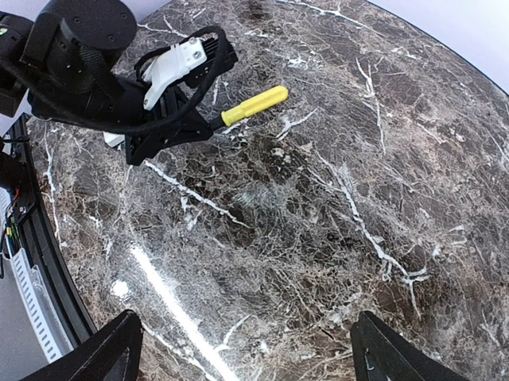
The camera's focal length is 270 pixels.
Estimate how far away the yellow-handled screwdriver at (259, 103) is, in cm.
31.4
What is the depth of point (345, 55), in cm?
36.8
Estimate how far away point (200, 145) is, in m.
0.35
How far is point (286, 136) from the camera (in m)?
0.34
